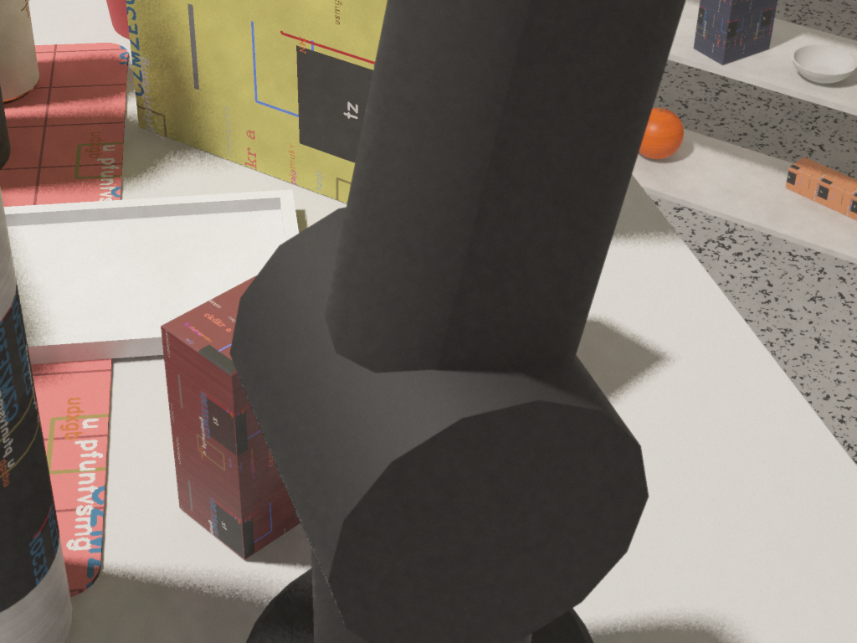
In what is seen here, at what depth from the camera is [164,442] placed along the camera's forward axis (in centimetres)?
65.5

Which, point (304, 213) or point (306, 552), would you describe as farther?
point (304, 213)

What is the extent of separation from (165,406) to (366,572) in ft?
0.937

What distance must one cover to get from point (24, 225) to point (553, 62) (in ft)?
1.569

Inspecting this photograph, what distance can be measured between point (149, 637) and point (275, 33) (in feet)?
1.075

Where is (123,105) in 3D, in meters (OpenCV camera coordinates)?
(-0.172, -0.122, 0.876)

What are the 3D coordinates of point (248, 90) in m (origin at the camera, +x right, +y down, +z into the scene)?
(-0.093, -0.119, 0.800)

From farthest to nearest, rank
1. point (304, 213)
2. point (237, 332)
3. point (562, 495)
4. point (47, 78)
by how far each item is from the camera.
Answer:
1. point (47, 78)
2. point (304, 213)
3. point (237, 332)
4. point (562, 495)

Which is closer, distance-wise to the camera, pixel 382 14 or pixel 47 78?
pixel 382 14

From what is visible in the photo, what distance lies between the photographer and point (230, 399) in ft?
1.815

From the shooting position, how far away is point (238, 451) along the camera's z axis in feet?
1.861

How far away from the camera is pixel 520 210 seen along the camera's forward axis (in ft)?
1.231

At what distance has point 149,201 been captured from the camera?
2.559ft

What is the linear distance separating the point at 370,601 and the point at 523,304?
91 millimetres

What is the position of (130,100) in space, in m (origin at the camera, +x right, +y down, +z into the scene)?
(-0.170, -0.126, 0.886)

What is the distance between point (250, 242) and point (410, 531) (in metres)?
0.383

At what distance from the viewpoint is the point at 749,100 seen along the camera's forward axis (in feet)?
8.807

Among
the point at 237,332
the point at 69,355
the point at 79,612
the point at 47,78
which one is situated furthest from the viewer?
the point at 47,78

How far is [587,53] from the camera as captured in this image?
1.158 ft

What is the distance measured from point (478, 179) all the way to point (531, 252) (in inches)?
0.96

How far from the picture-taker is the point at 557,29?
349 millimetres

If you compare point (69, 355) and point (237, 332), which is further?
point (69, 355)

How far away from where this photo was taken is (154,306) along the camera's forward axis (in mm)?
722
